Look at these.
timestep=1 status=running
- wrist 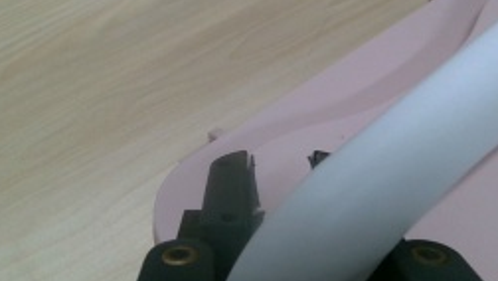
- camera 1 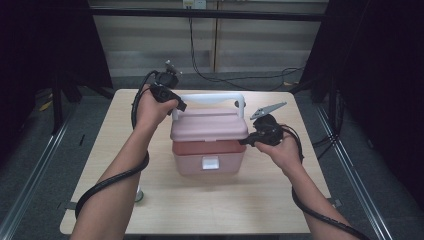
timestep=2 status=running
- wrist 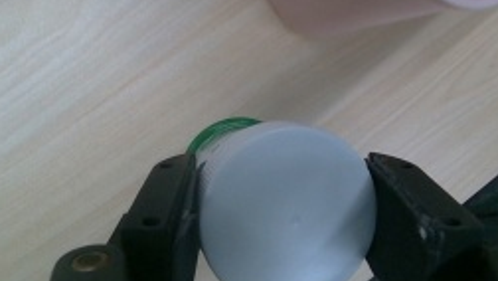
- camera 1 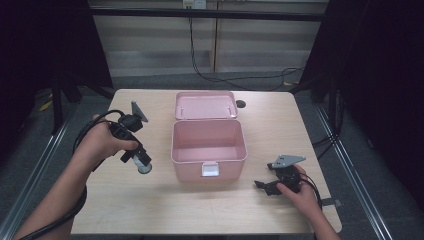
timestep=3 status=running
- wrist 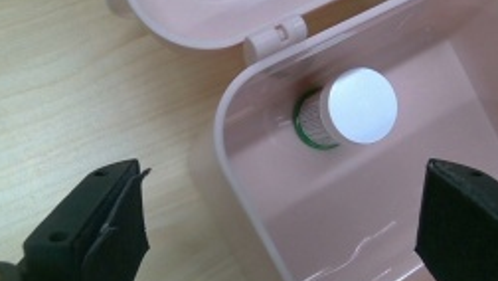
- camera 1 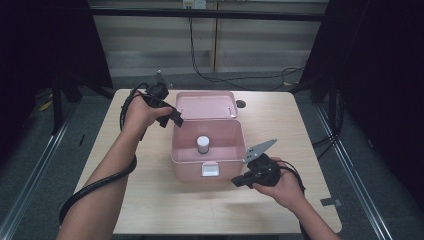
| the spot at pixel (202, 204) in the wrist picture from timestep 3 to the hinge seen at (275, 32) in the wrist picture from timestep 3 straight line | 5.6 in |
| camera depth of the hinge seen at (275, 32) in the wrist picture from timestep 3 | 5.4 in |
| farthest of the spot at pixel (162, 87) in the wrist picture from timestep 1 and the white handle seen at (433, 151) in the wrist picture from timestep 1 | the spot at pixel (162, 87) in the wrist picture from timestep 1 |
